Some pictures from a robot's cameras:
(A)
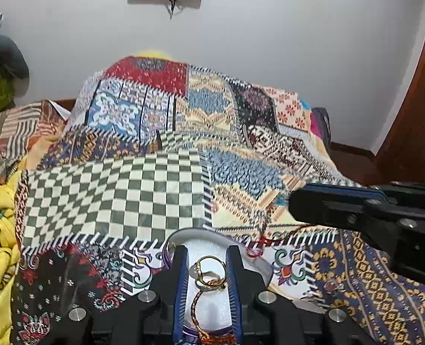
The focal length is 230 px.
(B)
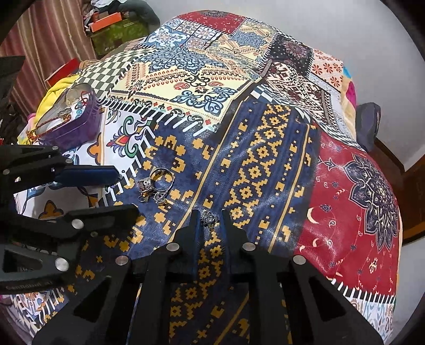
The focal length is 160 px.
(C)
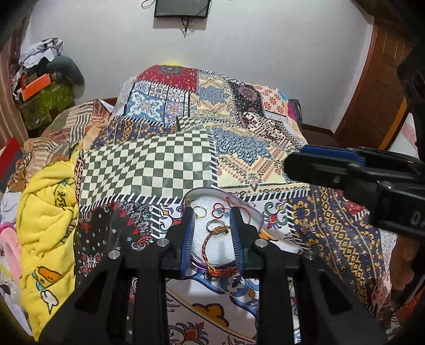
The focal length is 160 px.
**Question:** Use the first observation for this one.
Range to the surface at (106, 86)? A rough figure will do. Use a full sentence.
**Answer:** Relative to the camera, the surface at (106, 86) sits at a depth of 20 inches.

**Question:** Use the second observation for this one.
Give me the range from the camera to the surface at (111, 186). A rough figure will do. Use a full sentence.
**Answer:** The camera is separated from the surface at (111, 186) by 5 inches.

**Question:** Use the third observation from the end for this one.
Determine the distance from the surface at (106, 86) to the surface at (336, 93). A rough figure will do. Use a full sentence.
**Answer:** The actual distance between the surface at (106, 86) and the surface at (336, 93) is close to 65 inches.

